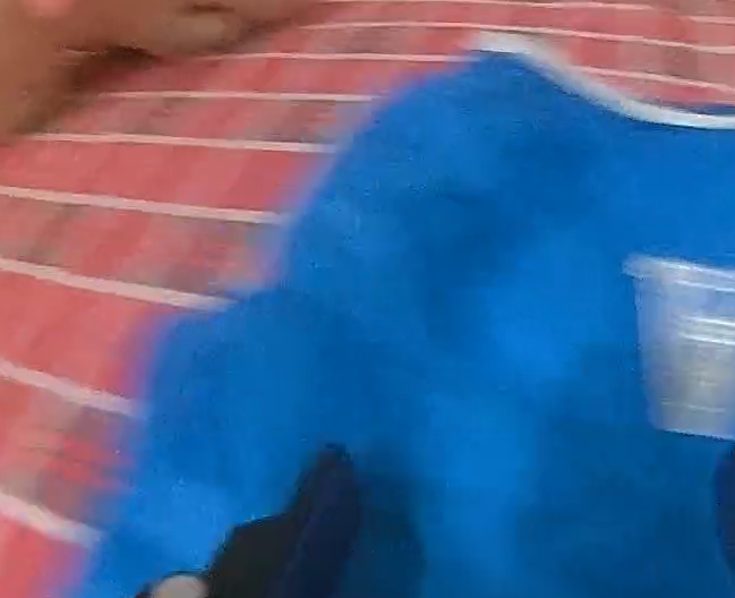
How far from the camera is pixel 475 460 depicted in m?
0.148

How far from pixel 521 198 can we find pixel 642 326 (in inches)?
2.13

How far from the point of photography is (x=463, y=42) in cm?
39.1

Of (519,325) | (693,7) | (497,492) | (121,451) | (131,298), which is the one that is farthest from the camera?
(693,7)

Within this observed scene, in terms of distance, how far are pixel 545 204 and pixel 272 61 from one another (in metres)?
0.272

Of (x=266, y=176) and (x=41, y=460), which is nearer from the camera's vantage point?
(x=41, y=460)

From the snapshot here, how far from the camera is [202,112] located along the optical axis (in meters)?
0.377

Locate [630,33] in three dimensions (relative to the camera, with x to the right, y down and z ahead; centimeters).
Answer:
(15.2, -16.1, 37.5)

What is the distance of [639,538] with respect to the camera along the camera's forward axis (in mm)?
128

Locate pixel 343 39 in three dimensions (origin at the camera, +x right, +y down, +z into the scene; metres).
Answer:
(-0.020, -0.161, 0.418)

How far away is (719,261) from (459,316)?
2.84 inches

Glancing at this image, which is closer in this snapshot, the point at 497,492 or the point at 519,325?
the point at 497,492

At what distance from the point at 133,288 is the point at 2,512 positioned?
4.21 inches

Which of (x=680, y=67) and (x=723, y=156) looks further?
(x=680, y=67)

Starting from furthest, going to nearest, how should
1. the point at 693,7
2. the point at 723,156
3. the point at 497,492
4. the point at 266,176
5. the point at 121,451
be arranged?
the point at 693,7
the point at 266,176
the point at 121,451
the point at 723,156
the point at 497,492

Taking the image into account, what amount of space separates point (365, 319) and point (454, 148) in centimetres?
6.2

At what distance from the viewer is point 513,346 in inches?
6.55

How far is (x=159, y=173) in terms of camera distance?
1.108ft

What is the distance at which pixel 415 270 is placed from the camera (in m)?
0.185

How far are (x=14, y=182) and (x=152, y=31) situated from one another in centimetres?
13.9

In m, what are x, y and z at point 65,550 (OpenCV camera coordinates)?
(-0.100, 0.078, 0.198)

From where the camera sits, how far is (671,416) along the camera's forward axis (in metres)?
0.146

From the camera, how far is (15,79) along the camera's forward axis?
1.264 ft
